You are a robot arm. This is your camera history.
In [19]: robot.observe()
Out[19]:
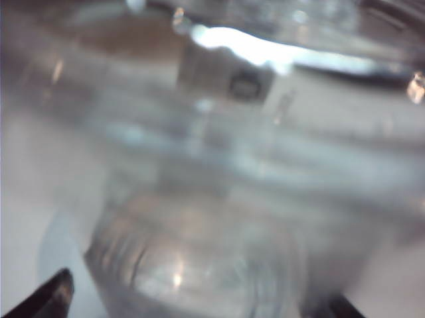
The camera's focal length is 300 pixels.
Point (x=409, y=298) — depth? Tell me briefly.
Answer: Point (x=409, y=298) sits 5.8 inches from the camera.
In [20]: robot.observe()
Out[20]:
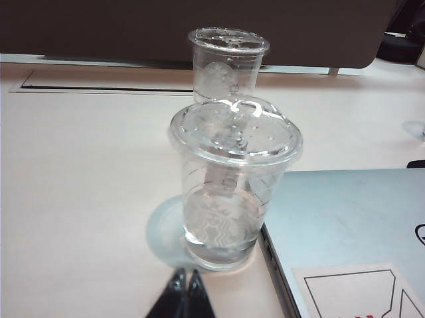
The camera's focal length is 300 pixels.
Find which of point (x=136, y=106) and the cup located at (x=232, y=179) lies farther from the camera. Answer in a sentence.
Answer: For point (x=136, y=106) versus the cup located at (x=232, y=179), the deeper object is point (x=136, y=106).
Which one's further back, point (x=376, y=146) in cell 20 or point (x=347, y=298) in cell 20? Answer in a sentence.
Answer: Of point (x=376, y=146) in cell 20 and point (x=347, y=298) in cell 20, the more remote from the camera is point (x=376, y=146) in cell 20.
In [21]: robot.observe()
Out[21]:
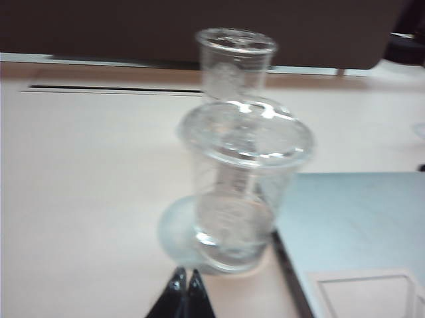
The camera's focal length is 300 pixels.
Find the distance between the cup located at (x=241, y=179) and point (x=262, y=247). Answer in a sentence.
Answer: The 3D distance between the cup located at (x=241, y=179) and point (x=262, y=247) comes to 3.5 inches.
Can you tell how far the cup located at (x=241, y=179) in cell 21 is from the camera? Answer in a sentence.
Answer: The z-distance from the camera to the cup located at (x=241, y=179) in cell 21 is 7.5 inches.
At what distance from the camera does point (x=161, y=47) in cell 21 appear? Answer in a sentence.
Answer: The distance between the lens and point (x=161, y=47) in cell 21 is 25.4 inches.
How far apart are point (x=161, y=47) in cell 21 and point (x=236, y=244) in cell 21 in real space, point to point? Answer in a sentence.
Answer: Measured in 3D, the distance from point (x=161, y=47) in cell 21 to point (x=236, y=244) in cell 21 is 20.9 inches.
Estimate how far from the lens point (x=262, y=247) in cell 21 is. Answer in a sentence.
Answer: Measured from the camera, point (x=262, y=247) in cell 21 is 10.0 inches away.
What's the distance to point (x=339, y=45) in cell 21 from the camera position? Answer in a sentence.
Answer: The camera sees point (x=339, y=45) in cell 21 at a depth of 28.3 inches.
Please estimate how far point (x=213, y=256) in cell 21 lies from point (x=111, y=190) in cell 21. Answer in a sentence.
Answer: Measured point to point, point (x=213, y=256) in cell 21 and point (x=111, y=190) in cell 21 are 5.6 inches apart.
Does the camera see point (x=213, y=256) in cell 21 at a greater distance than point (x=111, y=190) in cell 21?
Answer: no
